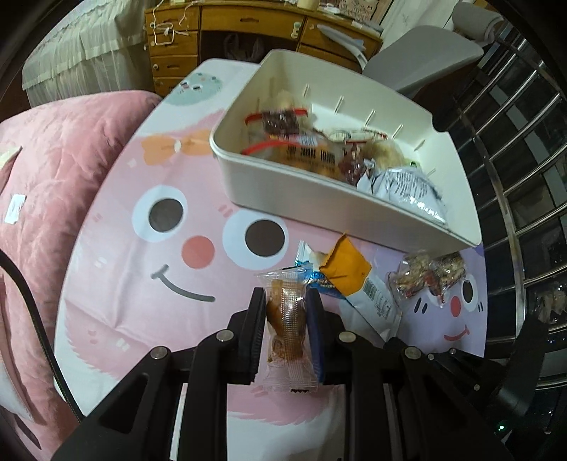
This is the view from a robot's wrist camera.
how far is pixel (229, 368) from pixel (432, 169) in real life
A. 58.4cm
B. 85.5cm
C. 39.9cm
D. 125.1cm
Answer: C. 39.9cm
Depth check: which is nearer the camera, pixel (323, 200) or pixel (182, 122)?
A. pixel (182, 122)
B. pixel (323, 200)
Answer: B. pixel (323, 200)
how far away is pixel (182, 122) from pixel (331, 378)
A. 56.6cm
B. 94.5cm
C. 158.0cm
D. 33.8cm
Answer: D. 33.8cm
